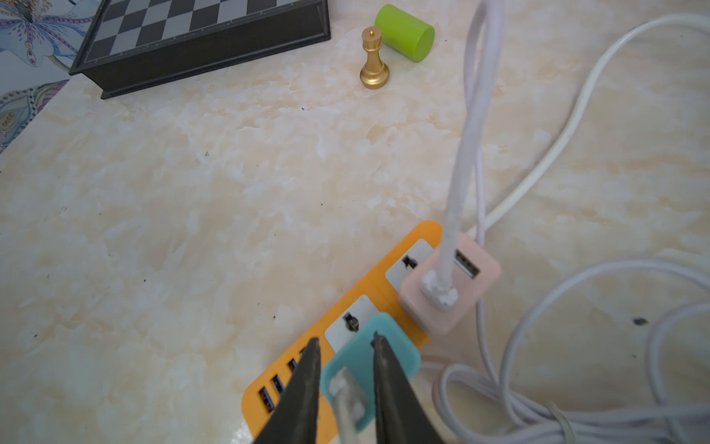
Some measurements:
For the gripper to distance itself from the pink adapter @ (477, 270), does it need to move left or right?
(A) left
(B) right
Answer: A
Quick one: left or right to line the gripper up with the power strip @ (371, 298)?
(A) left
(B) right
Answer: B
